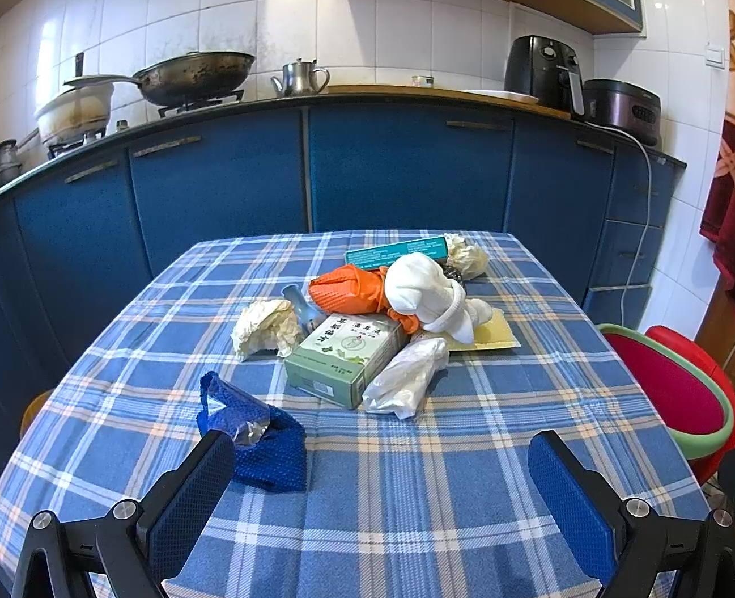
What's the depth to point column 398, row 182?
71.9 cm.
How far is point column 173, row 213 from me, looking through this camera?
64.5 cm.
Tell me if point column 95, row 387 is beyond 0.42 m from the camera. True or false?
False.
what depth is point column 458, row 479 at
18.0 cm.
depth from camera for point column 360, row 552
14.3 cm.
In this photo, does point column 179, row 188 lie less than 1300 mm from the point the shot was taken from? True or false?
True.
